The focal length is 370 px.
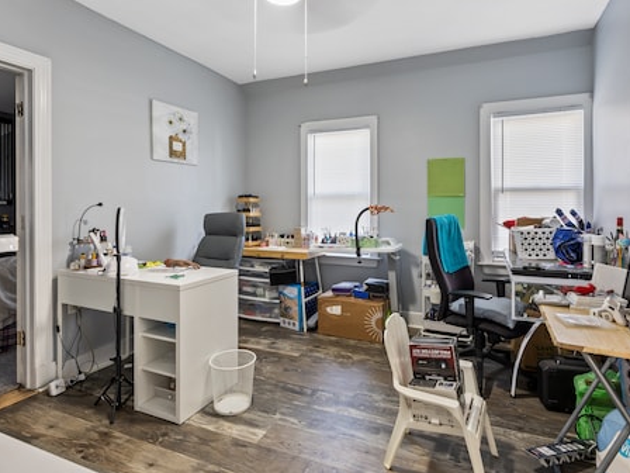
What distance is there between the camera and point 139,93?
3130 mm

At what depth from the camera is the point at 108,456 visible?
190cm

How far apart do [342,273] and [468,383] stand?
2.33m

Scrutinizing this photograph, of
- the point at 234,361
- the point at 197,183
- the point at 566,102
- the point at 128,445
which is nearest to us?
the point at 128,445

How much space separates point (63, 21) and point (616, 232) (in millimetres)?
3909

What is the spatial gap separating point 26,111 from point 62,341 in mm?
1537

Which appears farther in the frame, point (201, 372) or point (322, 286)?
point (322, 286)

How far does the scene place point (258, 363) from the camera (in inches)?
116

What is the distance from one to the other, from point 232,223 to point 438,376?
2288mm

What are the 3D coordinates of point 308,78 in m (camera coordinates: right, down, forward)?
(-0.06, -1.75, 4.07)

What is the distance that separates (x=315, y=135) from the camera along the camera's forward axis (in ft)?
13.7

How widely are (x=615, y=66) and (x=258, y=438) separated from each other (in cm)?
320

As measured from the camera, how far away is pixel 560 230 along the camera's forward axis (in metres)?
2.63

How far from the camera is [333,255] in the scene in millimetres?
4047

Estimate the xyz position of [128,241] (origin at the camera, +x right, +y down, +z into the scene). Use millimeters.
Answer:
(-1534, 34, 3139)

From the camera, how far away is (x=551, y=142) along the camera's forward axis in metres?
3.23

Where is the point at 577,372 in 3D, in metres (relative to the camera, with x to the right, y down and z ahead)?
(1.55, 0.79, 2.21)

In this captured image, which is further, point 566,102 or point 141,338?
point 566,102

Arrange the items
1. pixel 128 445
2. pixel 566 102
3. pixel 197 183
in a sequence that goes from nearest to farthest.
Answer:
pixel 128 445
pixel 566 102
pixel 197 183

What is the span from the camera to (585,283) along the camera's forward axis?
7.34ft

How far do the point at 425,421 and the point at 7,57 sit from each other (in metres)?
3.06

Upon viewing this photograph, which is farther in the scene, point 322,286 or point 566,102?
point 322,286

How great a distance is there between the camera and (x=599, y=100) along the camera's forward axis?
280 cm
